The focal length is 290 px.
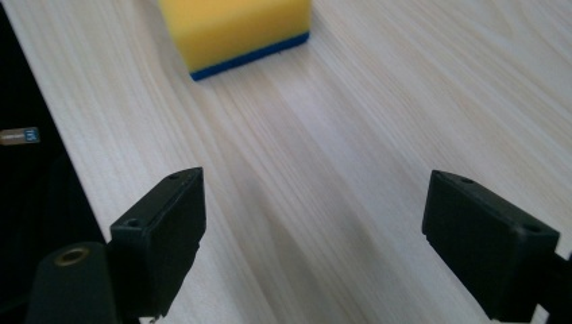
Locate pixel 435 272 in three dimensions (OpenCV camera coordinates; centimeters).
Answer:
(6.6, 4.9, 12.8)

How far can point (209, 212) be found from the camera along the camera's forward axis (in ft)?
0.452

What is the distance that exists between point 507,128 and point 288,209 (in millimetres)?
119

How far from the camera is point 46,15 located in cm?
17.5

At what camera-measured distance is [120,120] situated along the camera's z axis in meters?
0.153

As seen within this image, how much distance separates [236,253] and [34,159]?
0.754ft

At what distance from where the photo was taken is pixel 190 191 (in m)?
0.083

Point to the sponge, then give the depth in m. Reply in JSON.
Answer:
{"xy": [236, 26], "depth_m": 0.136}

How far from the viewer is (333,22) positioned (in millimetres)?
170

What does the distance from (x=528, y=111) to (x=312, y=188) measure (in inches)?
4.68

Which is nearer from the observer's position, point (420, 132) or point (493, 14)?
point (420, 132)

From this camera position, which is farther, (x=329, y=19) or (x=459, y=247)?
(x=329, y=19)

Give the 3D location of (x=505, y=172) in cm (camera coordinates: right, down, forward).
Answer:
(10.7, 0.5, 14.1)

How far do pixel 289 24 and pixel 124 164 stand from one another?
0.108m

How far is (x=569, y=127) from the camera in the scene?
0.480 ft

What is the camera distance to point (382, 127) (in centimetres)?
15.0

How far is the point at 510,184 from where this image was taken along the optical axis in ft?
0.458
